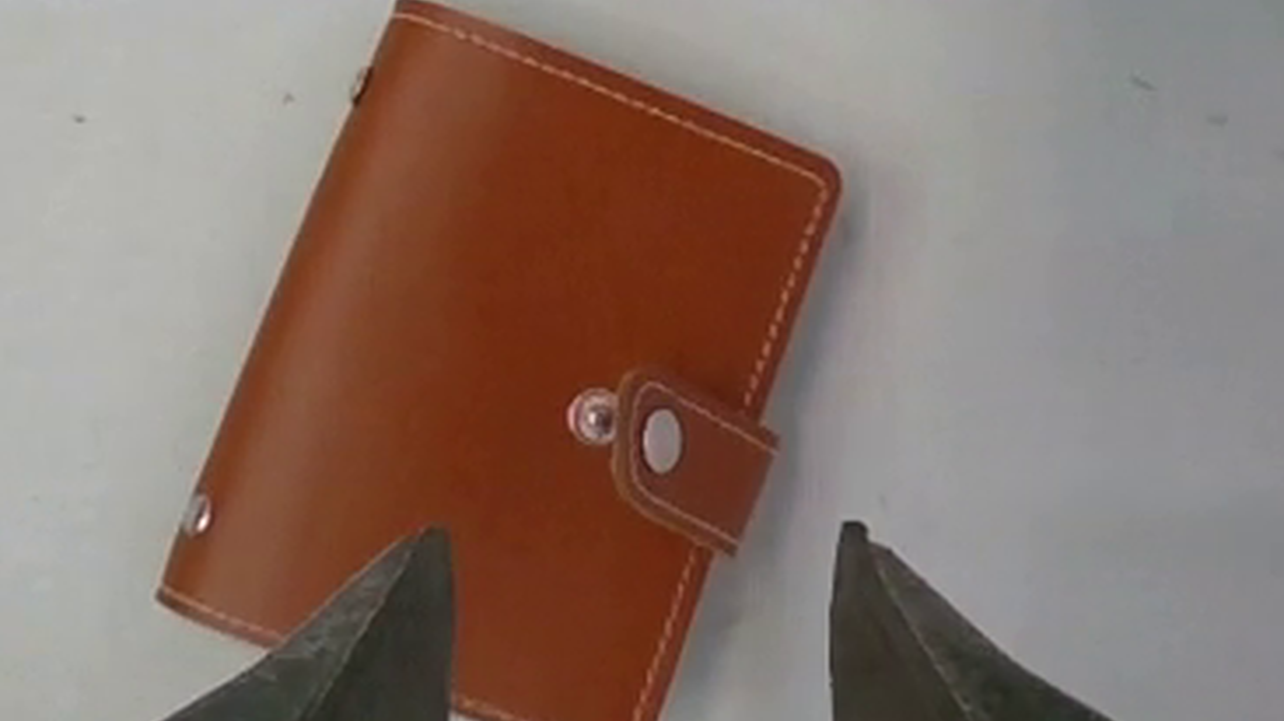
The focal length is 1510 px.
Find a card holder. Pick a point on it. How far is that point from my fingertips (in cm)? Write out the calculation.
Where the fingertips would meet: at (636, 574), depth ~ 14.9 cm
Card holder: at (502, 393), depth ~ 23.7 cm
Forward = object depth - fingertip depth = 23.7 - 14.9 = 8.8 cm
Right of the fingertips ~ -2.2 cm
Down from the fingertips ~ -1.8 cm
Total distance = sqrt(forward**2 + right**2 + down**2) = sqrt(8.8**2 + (-2.2)**2 + (-1.8)**2) = 9.2 cm
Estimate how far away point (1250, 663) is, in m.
0.28
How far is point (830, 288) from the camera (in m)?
0.26
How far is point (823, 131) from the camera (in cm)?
26.2
